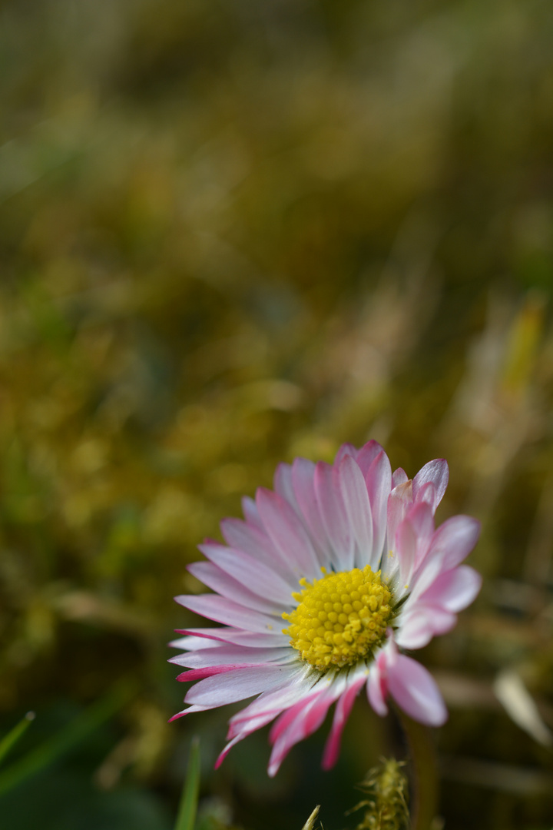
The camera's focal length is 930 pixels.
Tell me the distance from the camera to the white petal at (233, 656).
0.057 m.
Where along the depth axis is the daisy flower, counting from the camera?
0.058 m.
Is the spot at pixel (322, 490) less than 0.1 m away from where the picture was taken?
Yes.
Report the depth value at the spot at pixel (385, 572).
0.058 m.
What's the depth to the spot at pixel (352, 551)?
0.061 m.
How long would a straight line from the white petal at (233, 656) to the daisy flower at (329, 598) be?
0.007 m.
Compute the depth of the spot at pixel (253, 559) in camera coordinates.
0.060 m.
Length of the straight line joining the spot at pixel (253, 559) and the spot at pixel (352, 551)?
0.007 m.
